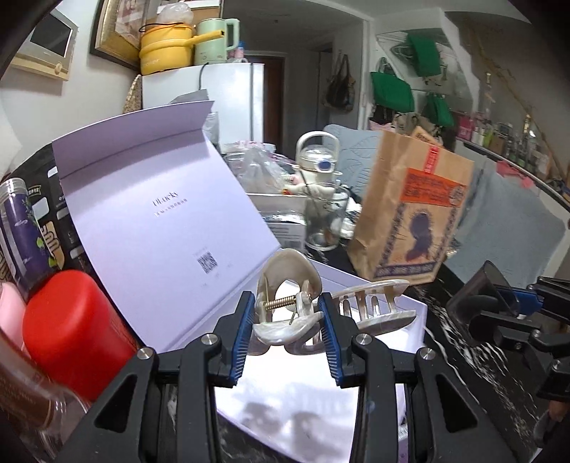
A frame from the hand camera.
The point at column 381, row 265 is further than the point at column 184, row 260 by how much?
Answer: 80 millimetres
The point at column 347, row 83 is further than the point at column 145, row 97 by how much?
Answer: 1081 millimetres
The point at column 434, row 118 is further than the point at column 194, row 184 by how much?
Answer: 1362 millimetres
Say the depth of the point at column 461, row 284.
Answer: 332 millimetres
